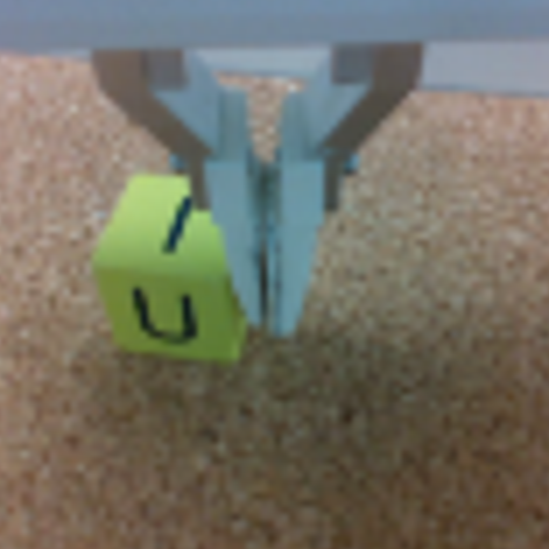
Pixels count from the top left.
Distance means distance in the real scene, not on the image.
* **spatial distance the point at (517, 496) to the point at (376, 144):** 5.2 inches
* **direct distance the point at (285, 496)–the point at (102, 151):** 5.6 inches
* **z offset the point at (102, 151) from the point at (285, 496):** 3.3 inches
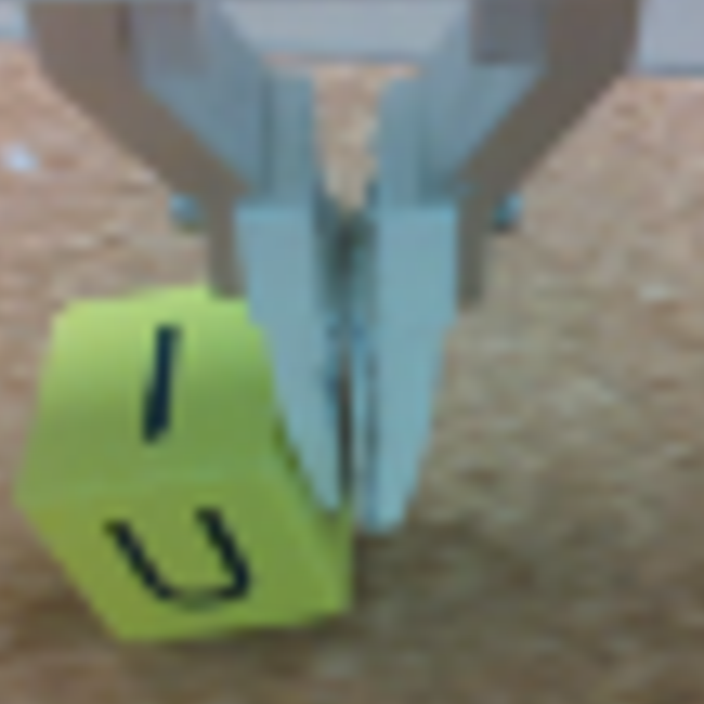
* **spatial distance the point at (71, 358) to the point at (45, 332):** 2.0 inches
* **direct distance the point at (97, 567)–the point at (410, 423):** 2.1 inches
